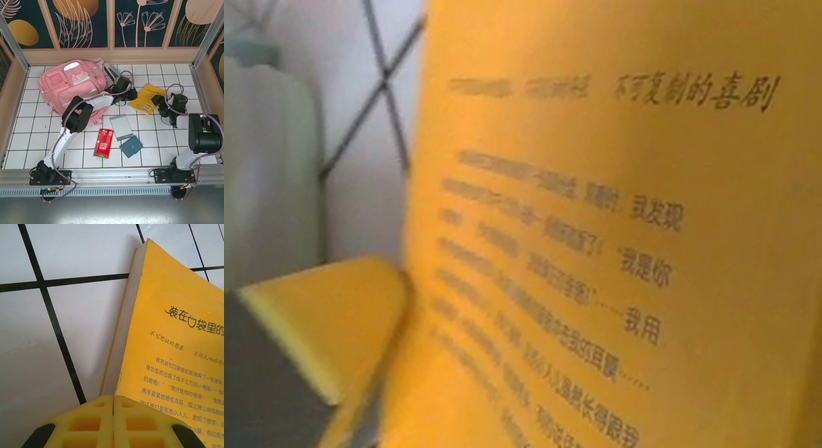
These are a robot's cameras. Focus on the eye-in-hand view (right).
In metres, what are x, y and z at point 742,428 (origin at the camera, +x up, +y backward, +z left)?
(-0.025, -0.101, -0.027)

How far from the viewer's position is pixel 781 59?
10.2 cm

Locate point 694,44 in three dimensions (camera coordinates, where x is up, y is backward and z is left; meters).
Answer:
(0.026, -0.118, -0.024)

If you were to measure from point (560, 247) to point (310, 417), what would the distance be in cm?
7.5

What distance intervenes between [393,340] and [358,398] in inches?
0.73

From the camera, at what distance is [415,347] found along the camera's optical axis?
201 mm

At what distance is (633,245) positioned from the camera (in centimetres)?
12.7

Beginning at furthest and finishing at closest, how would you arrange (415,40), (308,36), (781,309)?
(308,36) > (415,40) > (781,309)

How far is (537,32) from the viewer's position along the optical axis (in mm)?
161

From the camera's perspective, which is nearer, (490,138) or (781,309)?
(781,309)

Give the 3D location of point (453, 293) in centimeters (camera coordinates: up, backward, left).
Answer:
(-1.5, -18.5, 1.5)

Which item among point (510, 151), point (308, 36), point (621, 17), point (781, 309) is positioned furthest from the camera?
point (308, 36)

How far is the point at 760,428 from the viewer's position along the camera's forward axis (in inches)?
3.89

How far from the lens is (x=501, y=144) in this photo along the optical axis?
0.562ft

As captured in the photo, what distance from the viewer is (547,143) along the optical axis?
0.155 meters

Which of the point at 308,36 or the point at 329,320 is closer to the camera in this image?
the point at 329,320

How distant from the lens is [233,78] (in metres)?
0.271

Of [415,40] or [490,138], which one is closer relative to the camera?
[490,138]

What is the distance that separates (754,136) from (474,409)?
3.56 inches

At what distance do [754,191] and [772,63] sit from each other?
0.016m

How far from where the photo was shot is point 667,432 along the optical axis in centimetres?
11.4

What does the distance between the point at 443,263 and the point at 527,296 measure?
0.042 meters

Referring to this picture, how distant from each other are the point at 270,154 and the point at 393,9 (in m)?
0.063
